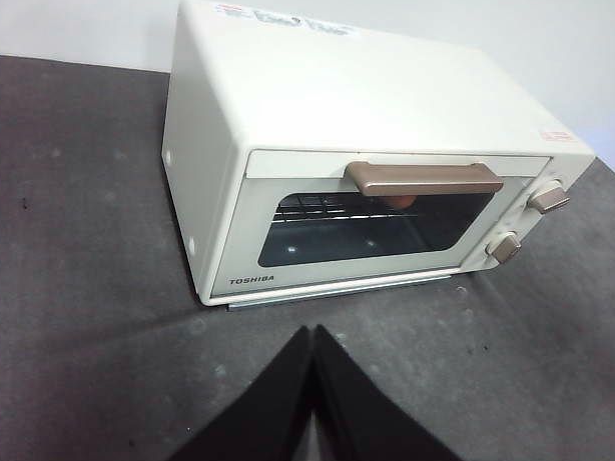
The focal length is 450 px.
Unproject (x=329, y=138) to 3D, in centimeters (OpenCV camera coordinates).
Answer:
(1.5, -6.3, 30.9)

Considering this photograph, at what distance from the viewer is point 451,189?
0.345 metres

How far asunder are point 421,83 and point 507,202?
14.6 cm

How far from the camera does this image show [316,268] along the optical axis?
1.399ft

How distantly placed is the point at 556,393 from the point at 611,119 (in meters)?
0.844

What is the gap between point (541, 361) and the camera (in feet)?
1.686

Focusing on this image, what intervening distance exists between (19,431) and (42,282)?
5.10 inches

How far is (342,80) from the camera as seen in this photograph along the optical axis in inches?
14.87

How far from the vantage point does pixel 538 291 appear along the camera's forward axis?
0.601 metres

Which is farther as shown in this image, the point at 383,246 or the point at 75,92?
the point at 75,92

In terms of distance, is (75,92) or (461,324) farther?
(75,92)

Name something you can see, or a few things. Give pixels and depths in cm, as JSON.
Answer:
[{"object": "handle", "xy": [424, 177], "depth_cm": 33.5}]

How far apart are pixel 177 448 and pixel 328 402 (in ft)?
0.990

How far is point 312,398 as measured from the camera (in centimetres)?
11.1

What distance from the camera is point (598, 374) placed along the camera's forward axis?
526 millimetres

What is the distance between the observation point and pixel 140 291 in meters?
0.422

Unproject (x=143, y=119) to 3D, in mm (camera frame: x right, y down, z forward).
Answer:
(-217, -148, 607)

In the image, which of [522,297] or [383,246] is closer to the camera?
[383,246]
